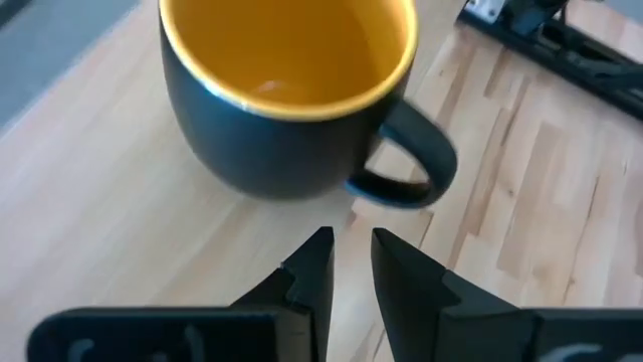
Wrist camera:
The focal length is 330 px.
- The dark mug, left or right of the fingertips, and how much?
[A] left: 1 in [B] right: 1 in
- A
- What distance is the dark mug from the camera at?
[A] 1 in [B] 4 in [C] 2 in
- B
